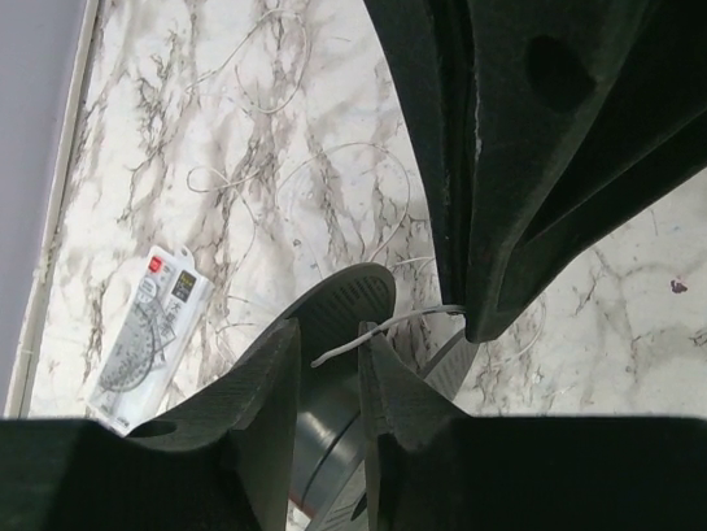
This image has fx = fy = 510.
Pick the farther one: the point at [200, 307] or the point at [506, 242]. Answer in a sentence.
Ranking the point at [200, 307] and the point at [506, 242] by depth, the farther comes out as the point at [200, 307].

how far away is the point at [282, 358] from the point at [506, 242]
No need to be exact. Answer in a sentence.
The Euclidean distance from the point at [506, 242] to the point at [282, 358] measures 54 mm.

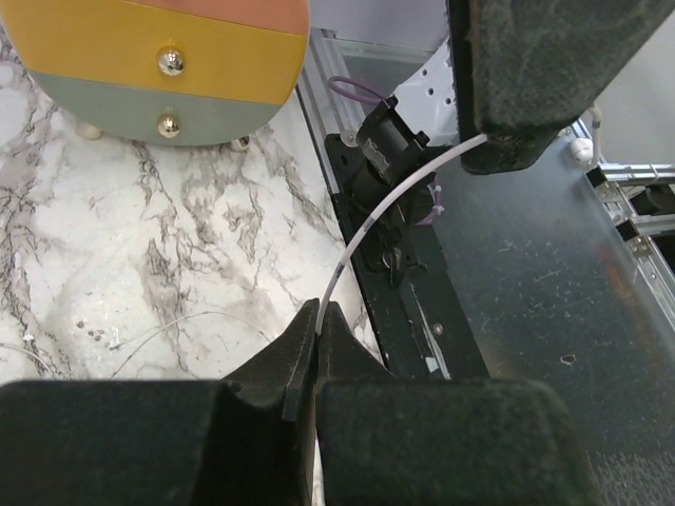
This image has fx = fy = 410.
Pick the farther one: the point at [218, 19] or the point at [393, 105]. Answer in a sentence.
Ranking the point at [218, 19] and the point at [393, 105] by depth, the farther comes out as the point at [393, 105].

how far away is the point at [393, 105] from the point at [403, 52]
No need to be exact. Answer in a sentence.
The Euclidean distance from the point at [403, 52] to the point at [393, 105] measures 367 mm.

